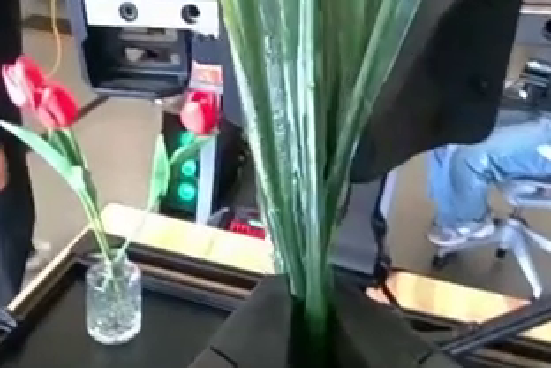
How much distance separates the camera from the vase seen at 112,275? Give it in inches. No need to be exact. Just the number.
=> 26
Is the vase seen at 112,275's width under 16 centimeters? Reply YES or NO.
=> YES.
